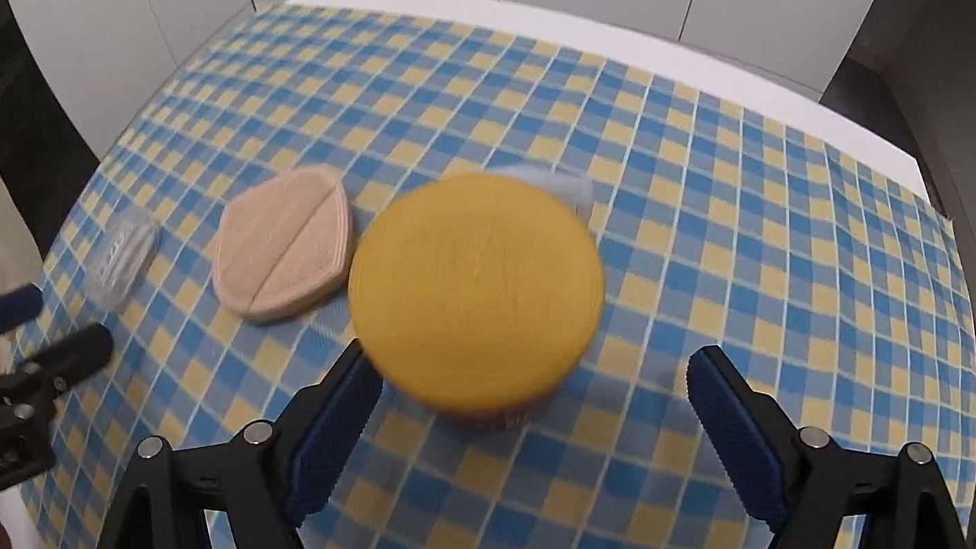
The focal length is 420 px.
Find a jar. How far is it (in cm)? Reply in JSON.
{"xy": [475, 290], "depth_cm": 8.8}
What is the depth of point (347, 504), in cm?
10.8
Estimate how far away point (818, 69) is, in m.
0.86
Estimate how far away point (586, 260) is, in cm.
9.2
